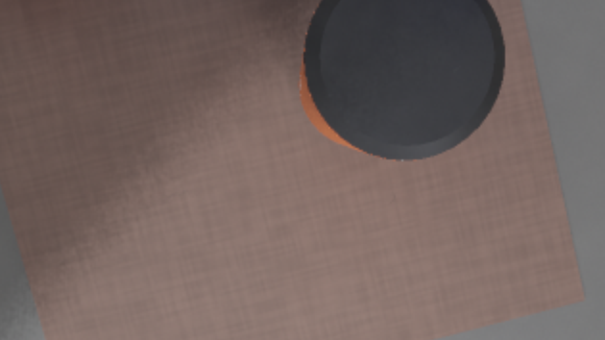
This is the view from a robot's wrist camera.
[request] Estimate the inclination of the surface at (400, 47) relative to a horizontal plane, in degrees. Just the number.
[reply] 0
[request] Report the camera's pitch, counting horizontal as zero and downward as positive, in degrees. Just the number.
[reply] 86
